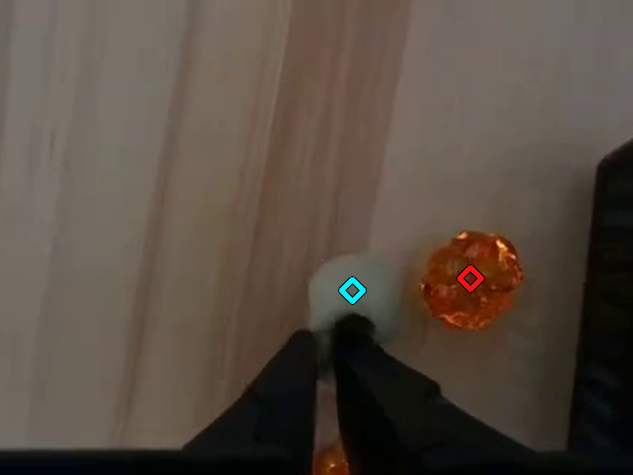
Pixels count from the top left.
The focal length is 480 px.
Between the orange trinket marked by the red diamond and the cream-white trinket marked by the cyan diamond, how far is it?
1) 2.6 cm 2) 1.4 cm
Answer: 1)
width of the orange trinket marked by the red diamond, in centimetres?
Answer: 2.0 cm
